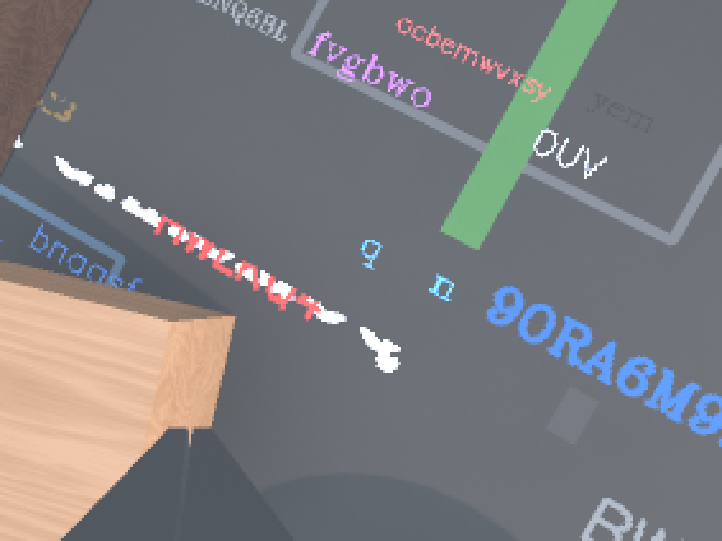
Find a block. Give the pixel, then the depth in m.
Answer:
(8,407), 0.155 m

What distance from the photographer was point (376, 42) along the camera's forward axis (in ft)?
0.672

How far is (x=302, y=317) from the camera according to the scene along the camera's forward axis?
20.4cm

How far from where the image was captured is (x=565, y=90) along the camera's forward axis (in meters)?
0.201

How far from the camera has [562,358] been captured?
199mm

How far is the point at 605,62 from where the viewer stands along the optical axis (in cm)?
20.0

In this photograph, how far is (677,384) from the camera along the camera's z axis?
0.197m

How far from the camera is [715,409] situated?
0.644 feet
